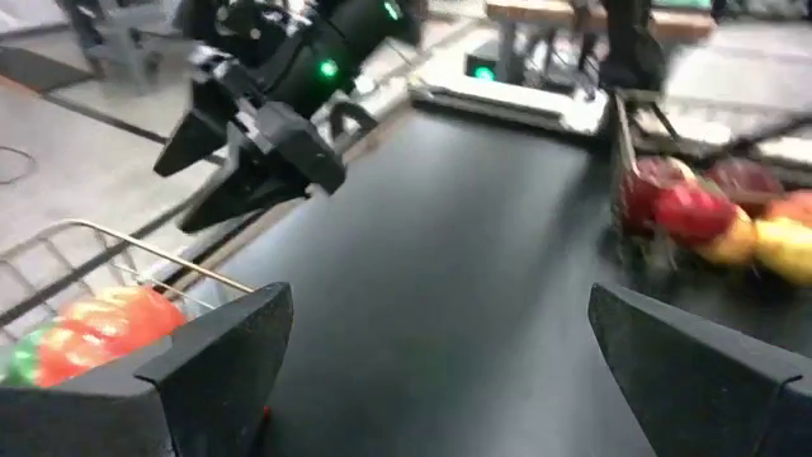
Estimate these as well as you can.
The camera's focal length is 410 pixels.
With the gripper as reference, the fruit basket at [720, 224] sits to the right.
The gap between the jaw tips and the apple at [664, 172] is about 44.5 centimetres.
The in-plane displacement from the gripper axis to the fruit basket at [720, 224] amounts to 29.0 centimetres to the right and 7.1 centimetres down.
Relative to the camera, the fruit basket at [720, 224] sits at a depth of 39.4 centimetres.
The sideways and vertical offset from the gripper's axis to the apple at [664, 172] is 27.1 centimetres to the right and 3.6 centimetres down.
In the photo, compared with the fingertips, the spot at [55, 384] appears lower.
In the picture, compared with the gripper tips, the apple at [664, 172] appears higher.
